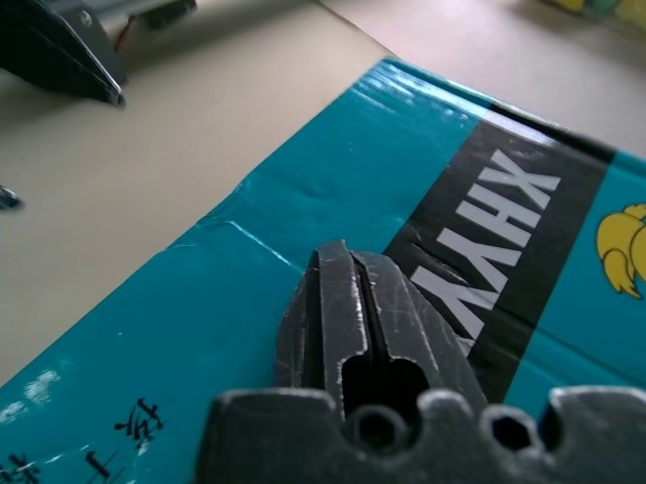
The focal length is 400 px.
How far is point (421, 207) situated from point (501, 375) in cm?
5.7

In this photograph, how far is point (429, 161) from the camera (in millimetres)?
146

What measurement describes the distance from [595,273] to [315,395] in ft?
0.349

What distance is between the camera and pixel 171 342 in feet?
0.346

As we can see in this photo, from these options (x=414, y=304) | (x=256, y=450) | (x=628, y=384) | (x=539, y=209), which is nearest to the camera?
(x=256, y=450)

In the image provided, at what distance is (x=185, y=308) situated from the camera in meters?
0.111

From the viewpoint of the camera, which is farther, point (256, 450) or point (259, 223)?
point (259, 223)

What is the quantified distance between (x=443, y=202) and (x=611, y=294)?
5.6 cm

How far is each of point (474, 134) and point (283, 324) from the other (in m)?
0.123

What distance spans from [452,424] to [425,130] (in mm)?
126

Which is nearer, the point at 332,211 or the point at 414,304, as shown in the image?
the point at 414,304

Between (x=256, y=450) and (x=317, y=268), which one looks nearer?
(x=256, y=450)

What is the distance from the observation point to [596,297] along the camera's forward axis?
115mm

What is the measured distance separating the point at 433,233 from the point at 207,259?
7.1 centimetres

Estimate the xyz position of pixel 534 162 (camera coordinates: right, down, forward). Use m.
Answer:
(0.081, -0.030, 0.148)

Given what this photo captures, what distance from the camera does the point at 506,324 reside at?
10.9cm

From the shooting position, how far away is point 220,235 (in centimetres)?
12.6

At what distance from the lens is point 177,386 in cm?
9.9

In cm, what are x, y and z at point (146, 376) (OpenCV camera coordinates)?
(-4.3, 3.4, 10.0)

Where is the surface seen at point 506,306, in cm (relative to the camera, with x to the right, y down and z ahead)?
(5.3, 1.8, 11.2)

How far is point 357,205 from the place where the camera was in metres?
0.133

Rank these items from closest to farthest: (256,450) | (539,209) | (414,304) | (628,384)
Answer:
(256,450) < (414,304) < (628,384) < (539,209)

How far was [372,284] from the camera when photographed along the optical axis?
0.073 metres
